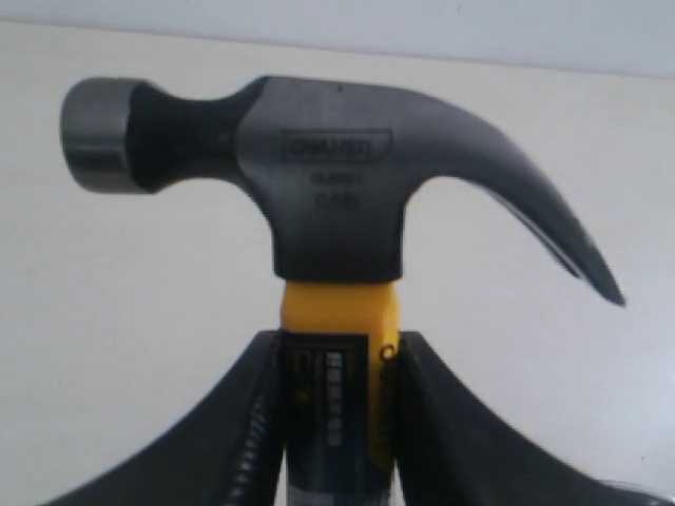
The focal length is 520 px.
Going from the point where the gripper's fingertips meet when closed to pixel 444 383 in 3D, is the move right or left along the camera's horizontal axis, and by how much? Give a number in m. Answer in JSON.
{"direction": "right", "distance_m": 0.017}

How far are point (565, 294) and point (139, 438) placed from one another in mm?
244

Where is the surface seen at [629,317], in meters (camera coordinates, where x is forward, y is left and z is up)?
(0.317, -0.178, -0.053)

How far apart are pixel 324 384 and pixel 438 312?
0.203 meters

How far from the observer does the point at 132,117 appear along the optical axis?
8.5cm

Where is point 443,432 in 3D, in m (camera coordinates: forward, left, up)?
(0.076, -0.016, -0.029)

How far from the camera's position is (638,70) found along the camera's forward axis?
39.9cm

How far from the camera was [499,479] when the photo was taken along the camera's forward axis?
6.4 cm

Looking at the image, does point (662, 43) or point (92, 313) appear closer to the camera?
point (92, 313)

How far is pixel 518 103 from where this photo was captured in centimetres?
37.0

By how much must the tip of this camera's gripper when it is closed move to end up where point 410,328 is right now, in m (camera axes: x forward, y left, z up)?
(0.160, -0.039, -0.021)

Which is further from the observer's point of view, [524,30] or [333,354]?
[524,30]

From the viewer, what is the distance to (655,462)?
0.282 m

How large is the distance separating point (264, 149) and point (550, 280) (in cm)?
27.3

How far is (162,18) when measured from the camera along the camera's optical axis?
30.5 centimetres

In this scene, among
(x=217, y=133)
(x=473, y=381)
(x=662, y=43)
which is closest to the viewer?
(x=217, y=133)

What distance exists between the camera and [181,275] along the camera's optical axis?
0.859ft

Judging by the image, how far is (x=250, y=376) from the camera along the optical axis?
9.2cm

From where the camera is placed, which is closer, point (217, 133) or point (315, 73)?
point (217, 133)

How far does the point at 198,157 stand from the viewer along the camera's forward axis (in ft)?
0.289

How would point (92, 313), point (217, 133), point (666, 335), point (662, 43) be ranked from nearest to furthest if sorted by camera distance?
point (217, 133)
point (92, 313)
point (666, 335)
point (662, 43)

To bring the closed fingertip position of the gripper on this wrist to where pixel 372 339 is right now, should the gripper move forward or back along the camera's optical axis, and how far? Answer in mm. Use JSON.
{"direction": "back", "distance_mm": 26}

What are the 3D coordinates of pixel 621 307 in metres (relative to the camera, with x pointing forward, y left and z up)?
(0.317, -0.173, -0.047)

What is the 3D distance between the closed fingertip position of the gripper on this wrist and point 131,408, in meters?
0.153

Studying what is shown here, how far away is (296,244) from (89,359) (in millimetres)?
188

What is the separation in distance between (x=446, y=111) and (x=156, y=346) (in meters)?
0.202

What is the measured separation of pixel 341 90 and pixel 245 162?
0.065 ft
